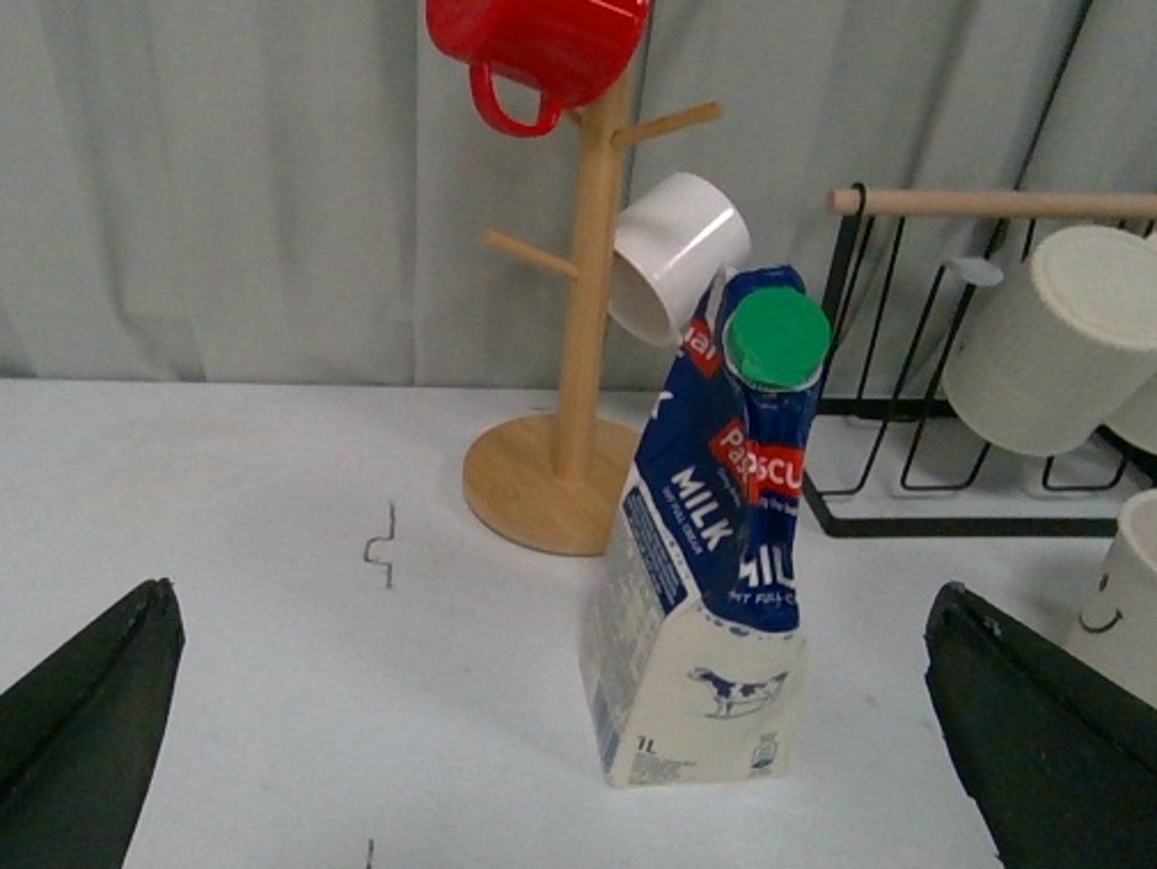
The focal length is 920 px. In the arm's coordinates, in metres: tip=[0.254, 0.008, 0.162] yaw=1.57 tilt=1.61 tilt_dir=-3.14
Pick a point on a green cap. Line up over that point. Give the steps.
Green cap: pixel (777, 338)
Where the gripper would land: below the picture
Offset right in the picture ≈ 0.092 m
Offset up in the picture ≈ 0.177 m
Picture right, in the arm's axes = (cos(yaw), sin(yaw)) = (cos(1.57), sin(1.57)) = (0.001, 1.000)
Picture up, in the arm's axes = (-sin(yaw), cos(yaw)) = (-1.000, 0.001)
Move = offset right * picture right + offset up * picture up = 0.092 * (0.001, 1.000) + 0.177 * (-1.000, 0.001) = (-0.177, 0.092) m
Goal = tip + move = (0.254, 0.008) + (-0.177, 0.092) = (0.077, 0.100) m
Distance to move = sqrt((-0.177)^2 + 0.092^2) = 0.199 m
Lined up before moving (within 0.02 m)? 0.199 >= 0.02, so no
